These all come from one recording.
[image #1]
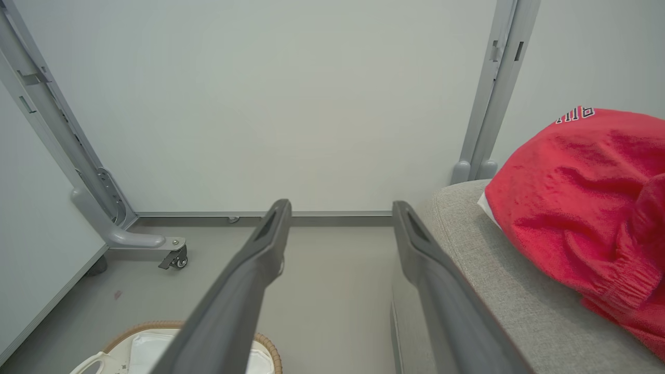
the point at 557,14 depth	446mm
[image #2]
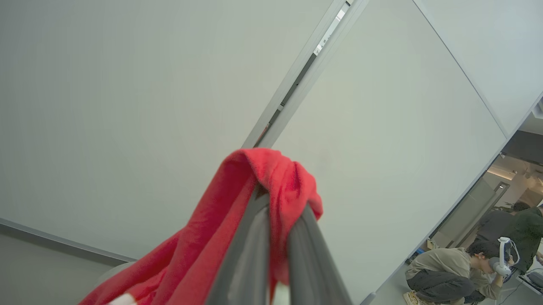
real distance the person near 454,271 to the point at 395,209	1262mm
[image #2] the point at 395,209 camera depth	875mm
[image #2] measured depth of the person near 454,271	1511mm
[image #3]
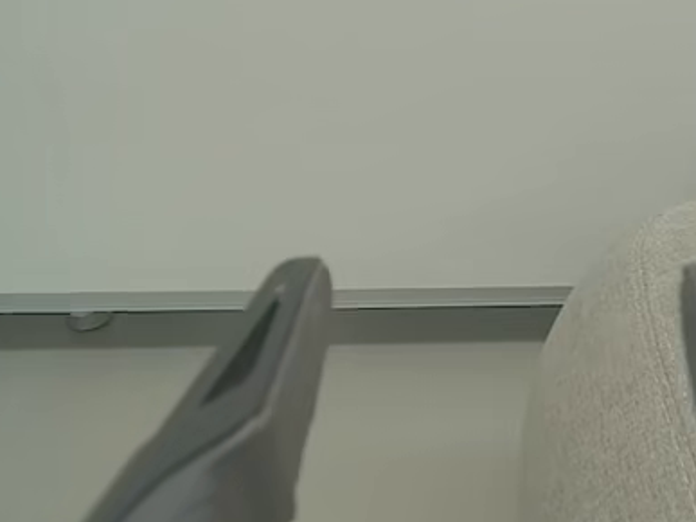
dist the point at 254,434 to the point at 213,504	7mm
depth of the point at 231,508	83mm
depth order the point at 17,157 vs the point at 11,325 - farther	the point at 11,325
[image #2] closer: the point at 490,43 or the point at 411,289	the point at 490,43
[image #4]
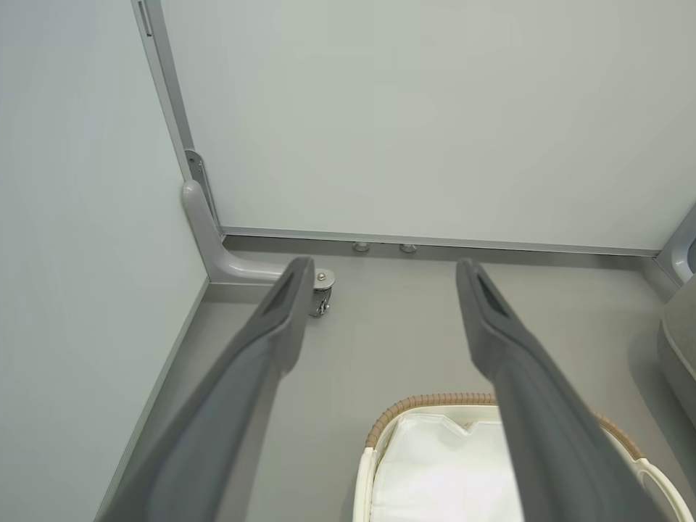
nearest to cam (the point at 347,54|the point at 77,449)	the point at 77,449
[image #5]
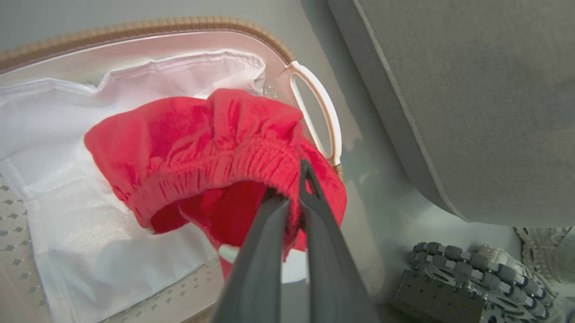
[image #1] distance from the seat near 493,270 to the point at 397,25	450mm
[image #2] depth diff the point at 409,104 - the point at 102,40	250mm
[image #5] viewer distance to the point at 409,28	279mm
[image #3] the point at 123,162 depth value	678mm
